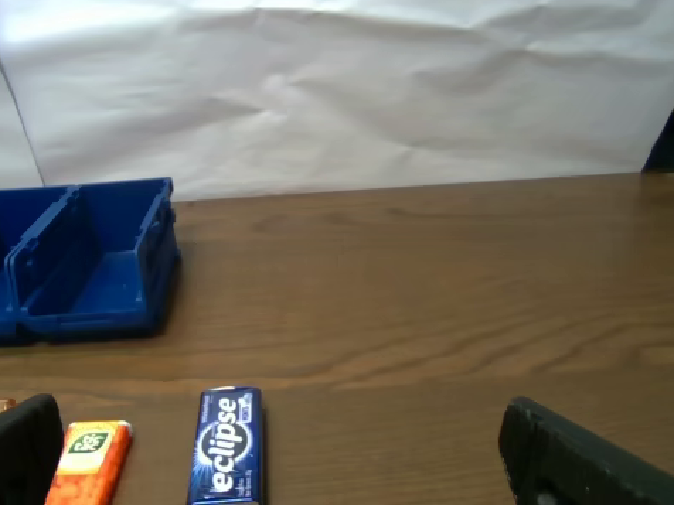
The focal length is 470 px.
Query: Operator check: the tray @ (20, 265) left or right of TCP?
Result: The answer is left.
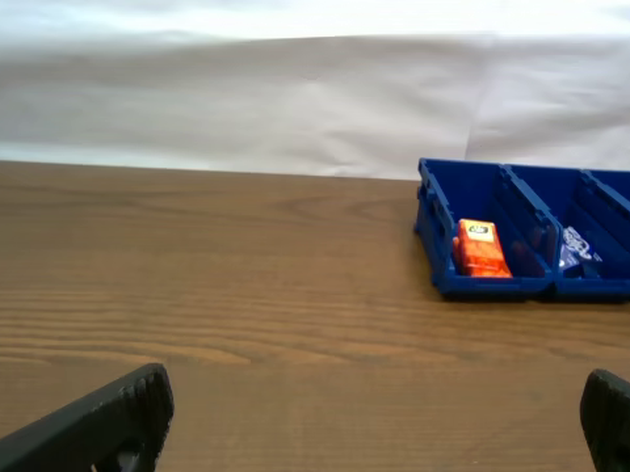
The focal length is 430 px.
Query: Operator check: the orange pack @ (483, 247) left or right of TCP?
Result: The answer is right.
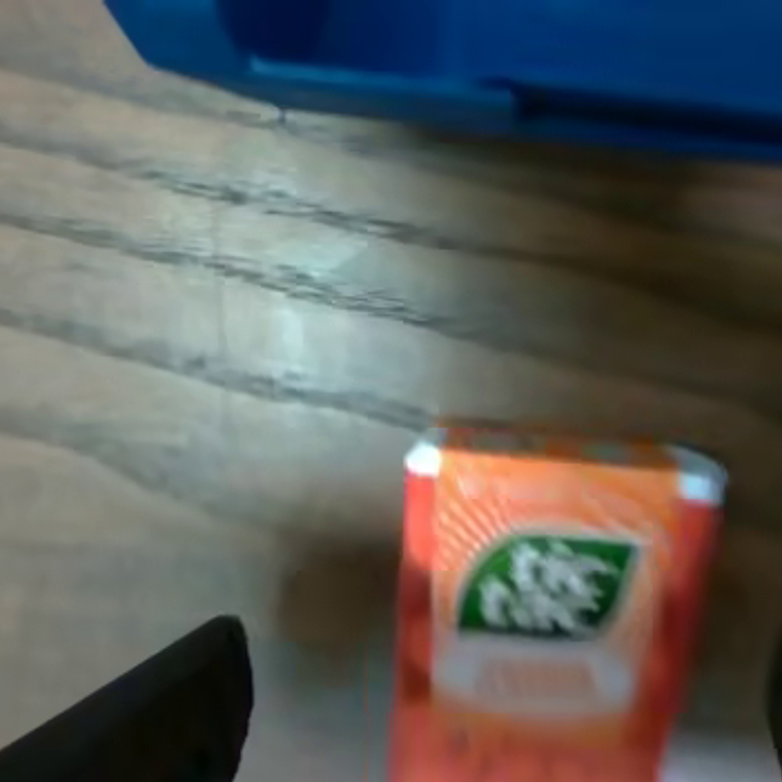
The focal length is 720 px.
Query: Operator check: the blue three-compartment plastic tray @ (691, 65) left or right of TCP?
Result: The answer is right.
